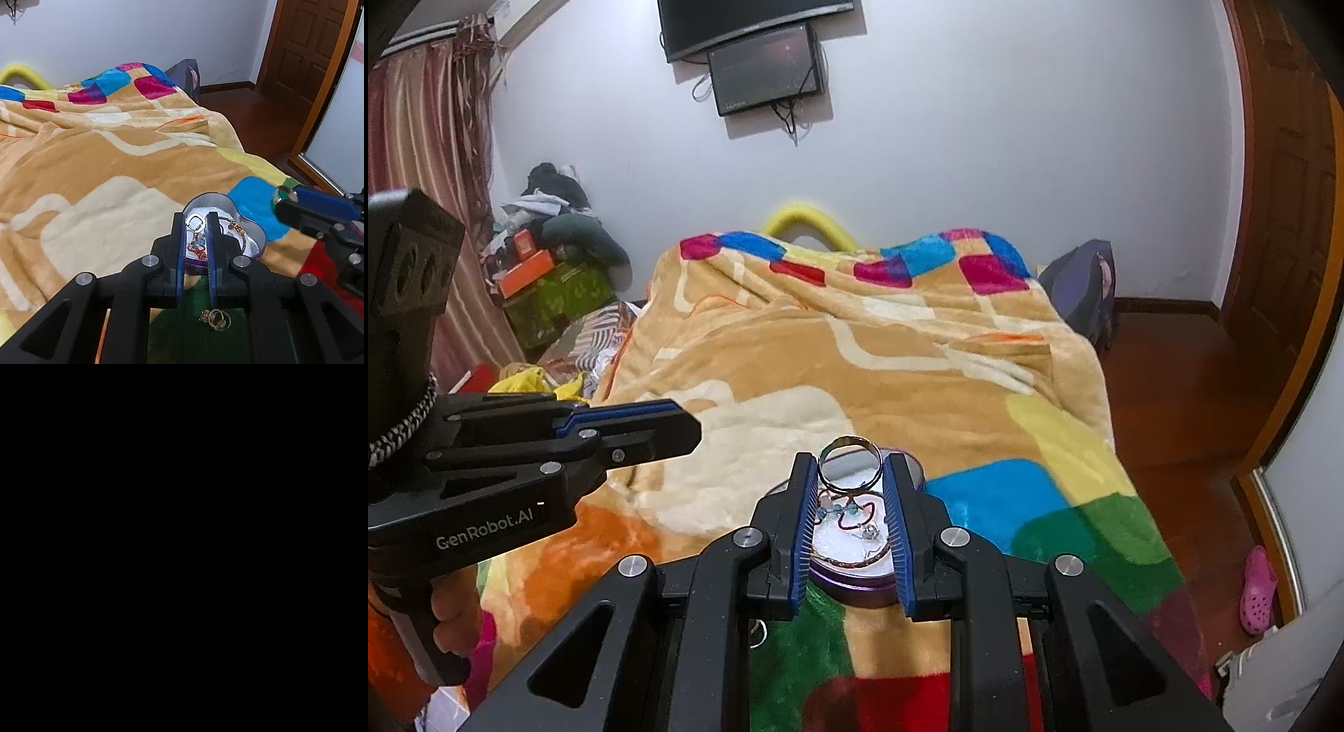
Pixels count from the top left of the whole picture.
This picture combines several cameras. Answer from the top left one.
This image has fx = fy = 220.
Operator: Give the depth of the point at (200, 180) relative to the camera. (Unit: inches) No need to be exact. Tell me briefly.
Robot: 12 inches, roughly.
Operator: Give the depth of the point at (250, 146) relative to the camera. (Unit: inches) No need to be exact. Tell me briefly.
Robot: 54 inches, roughly.
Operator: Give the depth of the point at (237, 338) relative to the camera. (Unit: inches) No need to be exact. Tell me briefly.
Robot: 6 inches, roughly.
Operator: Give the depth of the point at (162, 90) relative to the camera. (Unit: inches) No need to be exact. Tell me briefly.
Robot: 25 inches, roughly.
